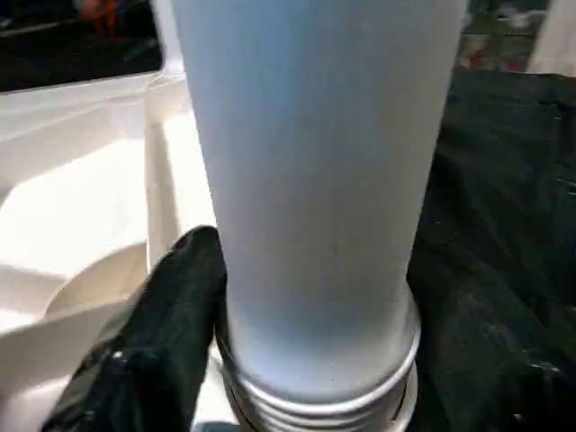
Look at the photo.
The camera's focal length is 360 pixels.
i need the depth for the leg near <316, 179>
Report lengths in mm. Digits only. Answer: 45
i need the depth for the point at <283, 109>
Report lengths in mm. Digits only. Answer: 41
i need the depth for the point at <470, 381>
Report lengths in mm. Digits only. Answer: 63
